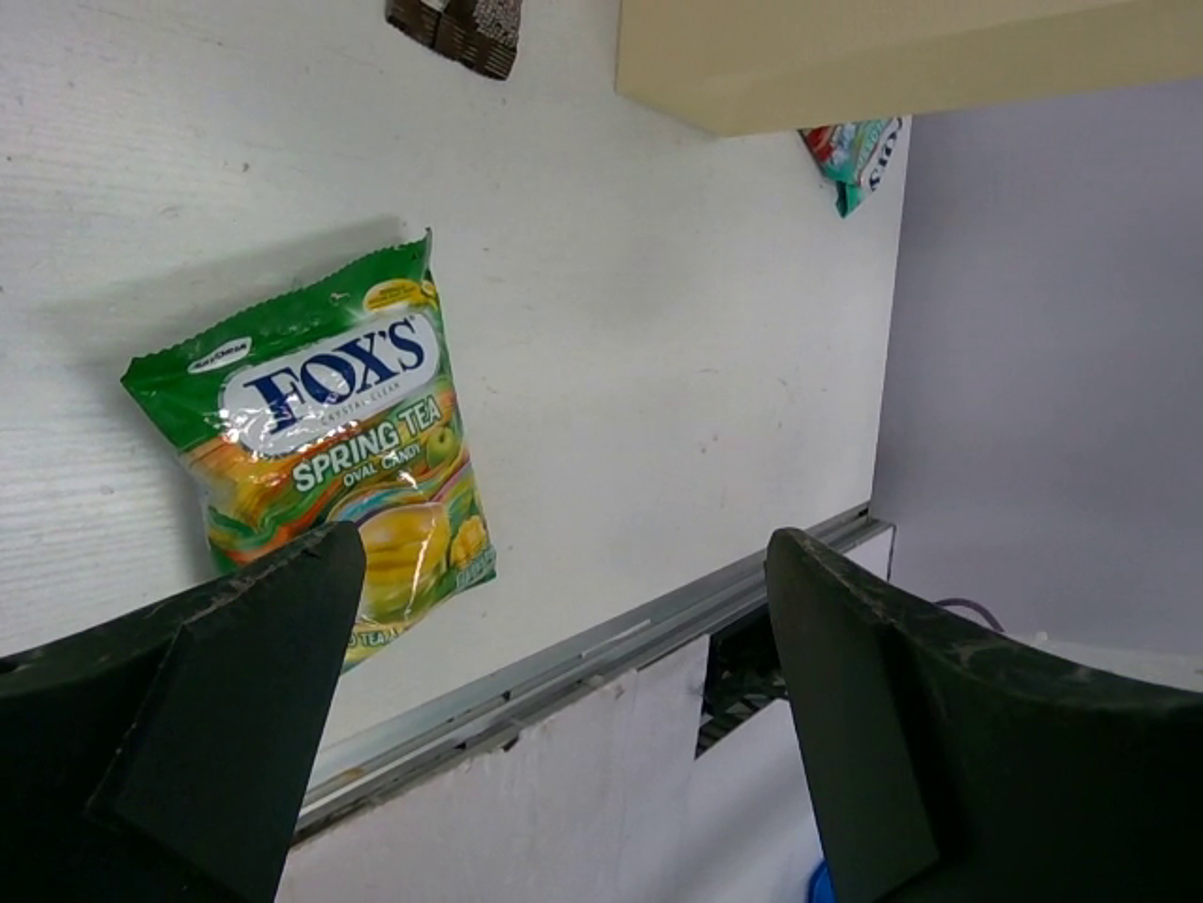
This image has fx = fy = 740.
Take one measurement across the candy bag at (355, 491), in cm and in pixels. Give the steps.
Physical size ≈ 13.8 cm
Opposite edges: (271, 300), (414, 622)
Apparent size = √((414 - 271)² + (622 - 300)²) = 352 px
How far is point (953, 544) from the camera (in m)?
0.81
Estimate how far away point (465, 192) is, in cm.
33.7
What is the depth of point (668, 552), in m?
0.51
